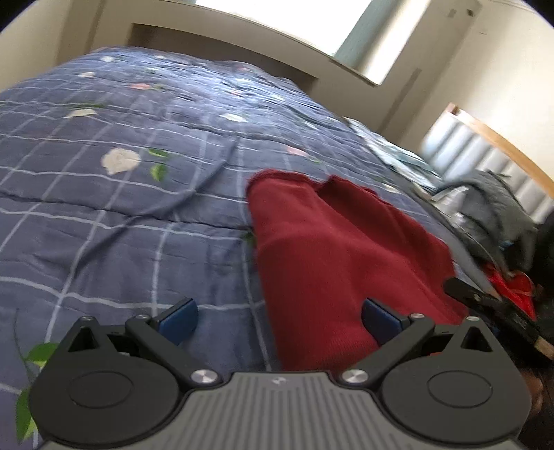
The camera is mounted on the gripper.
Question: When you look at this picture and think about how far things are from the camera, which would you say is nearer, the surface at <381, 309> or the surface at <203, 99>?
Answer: surface at <381, 309>

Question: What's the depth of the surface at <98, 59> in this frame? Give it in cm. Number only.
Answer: 49.7

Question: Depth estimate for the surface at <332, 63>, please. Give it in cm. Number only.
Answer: 154.0

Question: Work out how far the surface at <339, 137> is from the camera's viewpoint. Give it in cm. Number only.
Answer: 69.6

